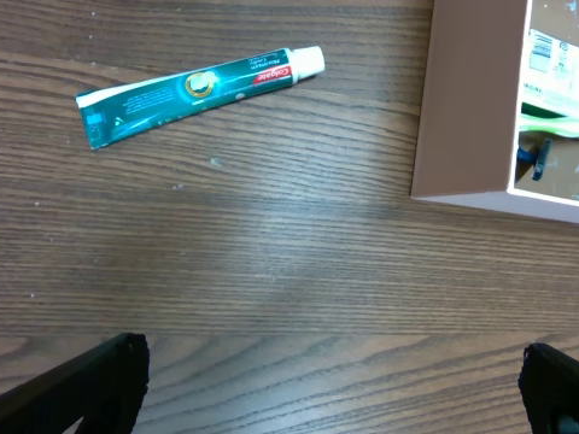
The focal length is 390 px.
Q: In 3D, how far are the fingertips from the teal toothpaste tube near [126, 109]?
Options: 303 mm | 200 mm | 132 mm | 458 mm
A: 200 mm
